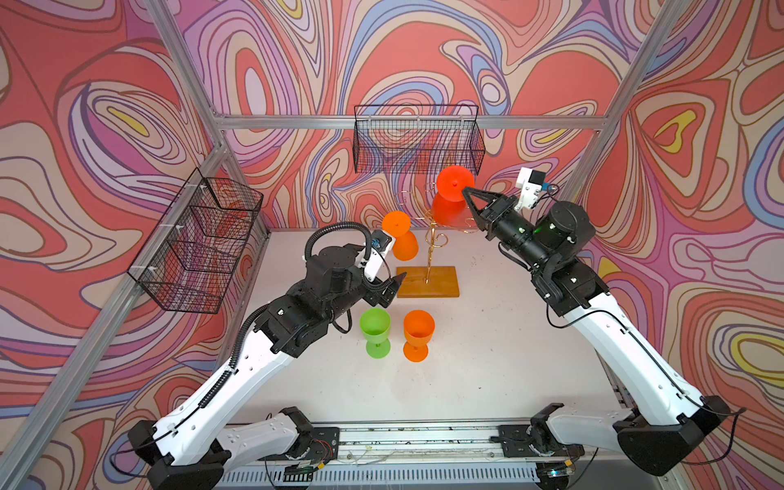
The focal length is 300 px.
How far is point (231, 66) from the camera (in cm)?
81.9
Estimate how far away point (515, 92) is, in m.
0.89
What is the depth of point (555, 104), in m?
0.92
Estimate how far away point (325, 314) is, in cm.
46.4
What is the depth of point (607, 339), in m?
0.44
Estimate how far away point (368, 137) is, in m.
1.00
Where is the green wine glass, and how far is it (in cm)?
(376, 321), 83.7 cm
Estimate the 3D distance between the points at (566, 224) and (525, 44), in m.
0.65
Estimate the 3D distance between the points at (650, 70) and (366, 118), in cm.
78.4
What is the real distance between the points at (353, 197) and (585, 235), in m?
0.88
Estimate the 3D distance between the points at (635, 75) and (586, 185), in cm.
34.6
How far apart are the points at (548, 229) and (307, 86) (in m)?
0.79
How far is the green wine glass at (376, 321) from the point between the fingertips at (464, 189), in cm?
44.0
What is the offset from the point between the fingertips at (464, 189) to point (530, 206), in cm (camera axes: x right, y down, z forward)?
11.2, 4.1, -4.2
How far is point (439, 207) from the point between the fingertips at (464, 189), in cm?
13.4
